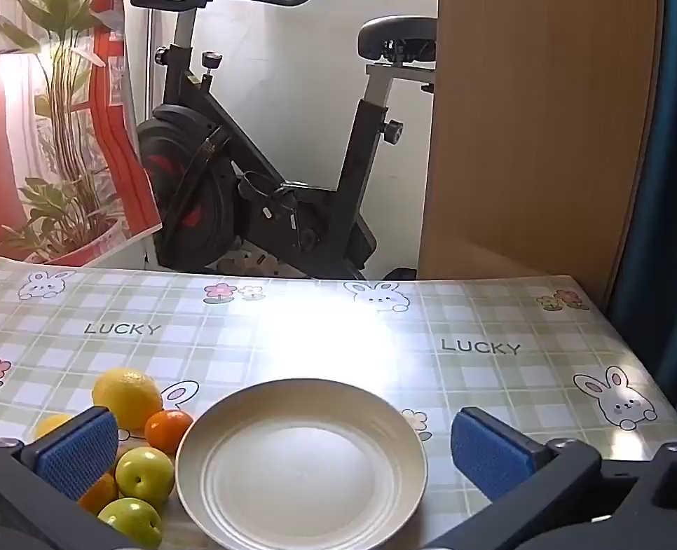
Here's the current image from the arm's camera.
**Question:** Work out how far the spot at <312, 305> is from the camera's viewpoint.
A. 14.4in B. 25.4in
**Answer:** B

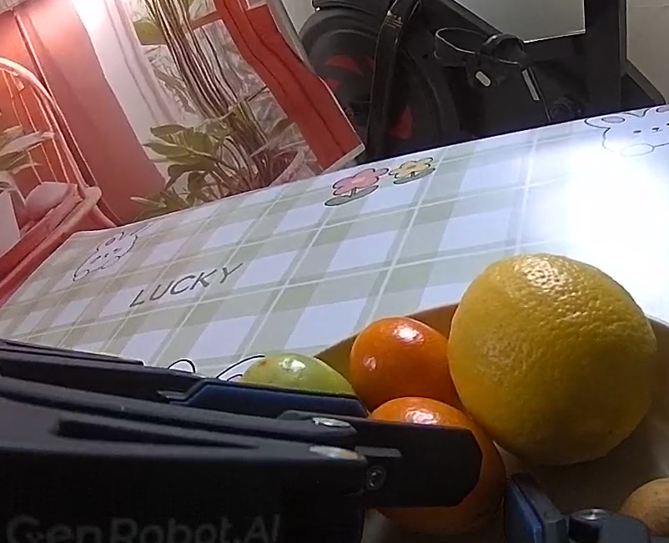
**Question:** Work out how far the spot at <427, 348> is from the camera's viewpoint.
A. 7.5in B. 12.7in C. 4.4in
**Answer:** A

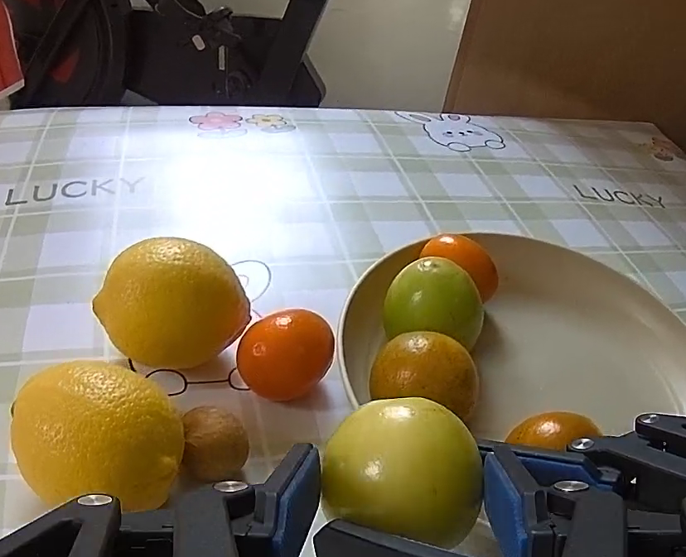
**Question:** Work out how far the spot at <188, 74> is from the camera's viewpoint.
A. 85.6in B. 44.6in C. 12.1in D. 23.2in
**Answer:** B

